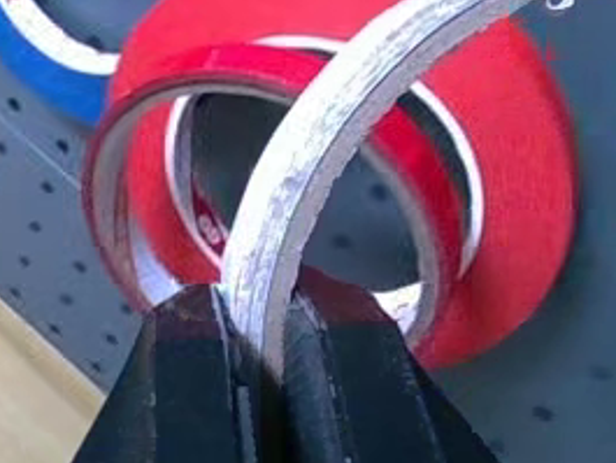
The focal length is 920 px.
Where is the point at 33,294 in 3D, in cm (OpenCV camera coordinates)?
(-11.5, 2.6, 37.5)

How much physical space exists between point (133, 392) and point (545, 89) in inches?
5.59

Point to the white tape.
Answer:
(593, 154)

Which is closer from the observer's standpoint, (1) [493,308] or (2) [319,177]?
(2) [319,177]

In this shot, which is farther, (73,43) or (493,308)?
(73,43)

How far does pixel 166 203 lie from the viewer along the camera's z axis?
0.234m

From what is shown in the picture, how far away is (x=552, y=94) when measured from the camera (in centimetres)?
19.8

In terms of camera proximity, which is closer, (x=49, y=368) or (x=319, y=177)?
(x=319, y=177)

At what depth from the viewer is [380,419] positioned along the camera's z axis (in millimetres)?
71

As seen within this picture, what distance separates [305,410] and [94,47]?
228 mm

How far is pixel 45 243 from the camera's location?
13.85 inches

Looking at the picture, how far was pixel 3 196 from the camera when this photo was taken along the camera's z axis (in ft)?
1.152

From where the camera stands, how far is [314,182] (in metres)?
0.086

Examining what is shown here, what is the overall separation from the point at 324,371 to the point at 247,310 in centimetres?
1.2

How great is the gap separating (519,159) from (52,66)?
15.3 centimetres

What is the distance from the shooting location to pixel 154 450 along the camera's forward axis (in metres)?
0.066

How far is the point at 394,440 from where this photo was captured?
70 millimetres

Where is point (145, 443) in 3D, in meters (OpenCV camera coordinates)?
(-0.012, 0.016, 0.067)
